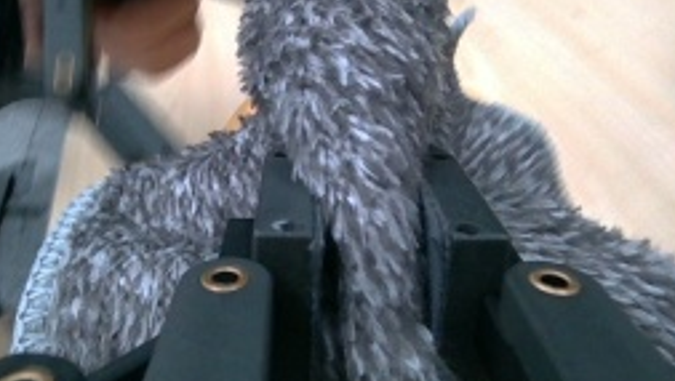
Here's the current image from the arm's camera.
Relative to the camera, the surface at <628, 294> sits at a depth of 8.7 centimetres.
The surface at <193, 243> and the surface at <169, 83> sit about 33.2 centimetres from each other.
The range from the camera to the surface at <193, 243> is 8.9 centimetres.
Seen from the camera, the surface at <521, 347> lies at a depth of 6.6 centimetres.
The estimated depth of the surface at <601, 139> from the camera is 29.6 centimetres.
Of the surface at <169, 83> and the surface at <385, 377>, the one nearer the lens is the surface at <385, 377>.
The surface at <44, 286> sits 8.5 centimetres from the camera.
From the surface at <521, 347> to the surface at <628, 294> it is 3.1 centimetres.
